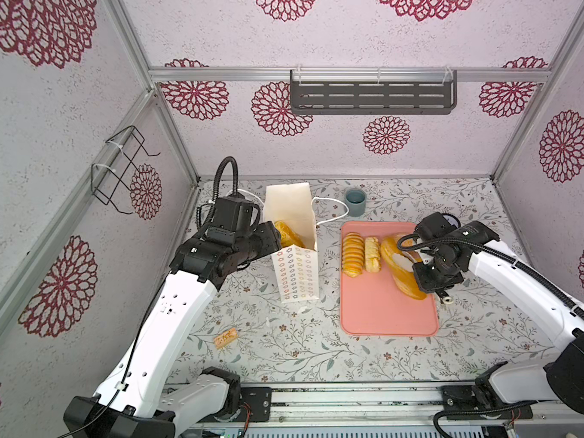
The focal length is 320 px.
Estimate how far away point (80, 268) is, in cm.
71.9
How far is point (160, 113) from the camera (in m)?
1.019
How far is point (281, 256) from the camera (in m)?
0.742
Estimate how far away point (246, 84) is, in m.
0.994
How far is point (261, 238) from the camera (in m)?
0.663
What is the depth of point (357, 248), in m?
0.993
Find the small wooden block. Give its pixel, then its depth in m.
(231, 335), 0.846 m
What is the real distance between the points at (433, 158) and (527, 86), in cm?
37.4
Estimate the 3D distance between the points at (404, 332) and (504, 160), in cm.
76.3
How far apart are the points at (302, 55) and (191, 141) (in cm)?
51.6
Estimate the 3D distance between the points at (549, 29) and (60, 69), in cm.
119.0
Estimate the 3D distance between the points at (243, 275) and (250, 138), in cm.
48.3
